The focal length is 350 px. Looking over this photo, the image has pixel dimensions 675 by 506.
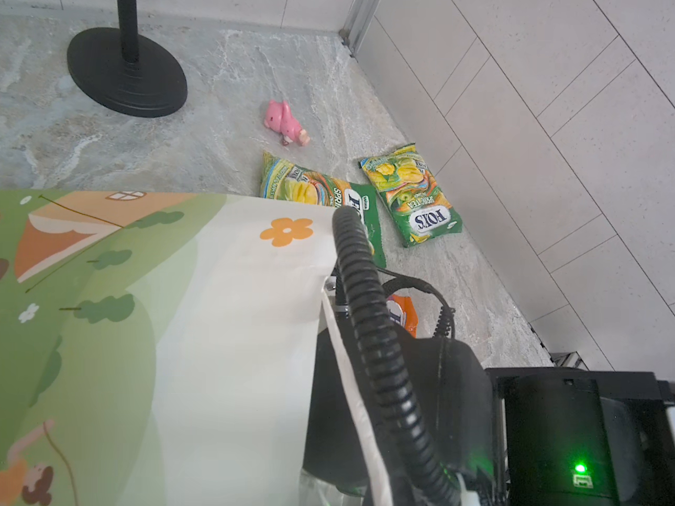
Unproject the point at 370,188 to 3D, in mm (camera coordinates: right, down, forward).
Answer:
(54, -91, 556)

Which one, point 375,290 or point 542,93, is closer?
point 375,290

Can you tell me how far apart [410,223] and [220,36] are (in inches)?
14.96

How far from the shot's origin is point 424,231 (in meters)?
0.539

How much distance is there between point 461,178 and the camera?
0.651 m

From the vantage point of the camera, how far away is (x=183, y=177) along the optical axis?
0.441 meters

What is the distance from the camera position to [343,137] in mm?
591

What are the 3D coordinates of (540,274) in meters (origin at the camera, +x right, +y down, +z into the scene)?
(0.362, 0.036, 0.579)

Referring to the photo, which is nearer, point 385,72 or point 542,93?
point 542,93

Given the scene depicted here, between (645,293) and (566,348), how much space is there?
16.1cm

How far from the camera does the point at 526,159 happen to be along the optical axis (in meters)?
0.554

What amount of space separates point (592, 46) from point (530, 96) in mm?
92

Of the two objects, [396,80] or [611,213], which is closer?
[611,213]

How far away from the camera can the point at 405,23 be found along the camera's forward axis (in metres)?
0.661

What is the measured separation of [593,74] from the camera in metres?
0.458

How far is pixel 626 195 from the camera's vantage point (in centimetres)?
45.8

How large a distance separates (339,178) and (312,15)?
342 mm
